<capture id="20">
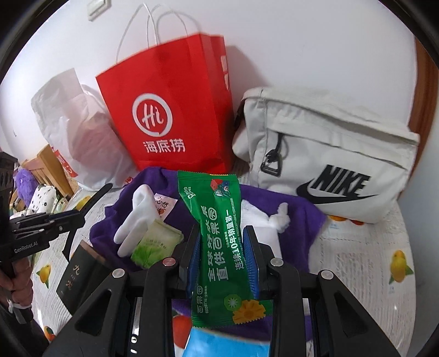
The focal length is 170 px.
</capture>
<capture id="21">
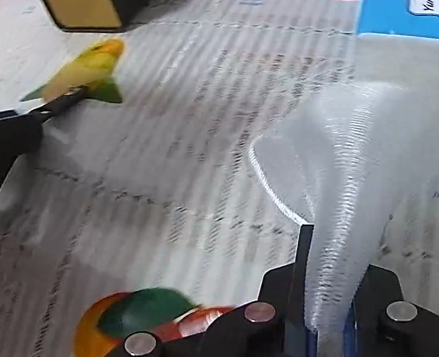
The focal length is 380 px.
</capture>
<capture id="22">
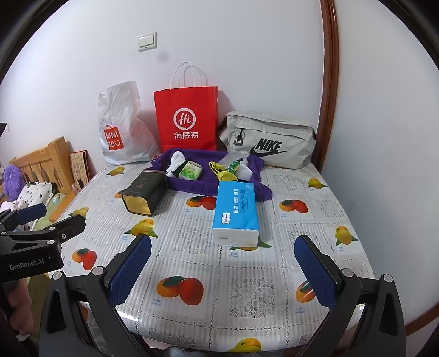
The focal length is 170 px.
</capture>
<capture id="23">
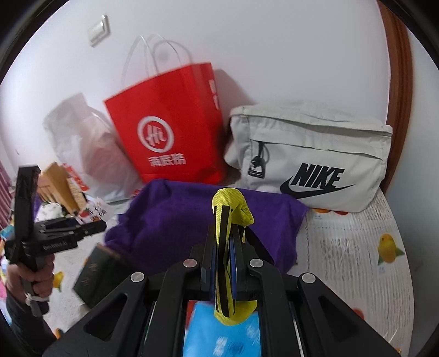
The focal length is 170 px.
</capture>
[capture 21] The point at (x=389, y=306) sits 76 mm from the camera.
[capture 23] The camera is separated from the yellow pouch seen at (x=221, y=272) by 91 mm.
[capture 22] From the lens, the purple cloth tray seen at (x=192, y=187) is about 465 mm away.
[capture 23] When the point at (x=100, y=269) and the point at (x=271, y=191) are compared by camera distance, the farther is the point at (x=271, y=191).
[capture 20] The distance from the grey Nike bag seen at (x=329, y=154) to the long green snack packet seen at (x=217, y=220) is 181 mm.
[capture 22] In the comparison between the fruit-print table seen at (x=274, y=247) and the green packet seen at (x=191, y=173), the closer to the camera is the fruit-print table.
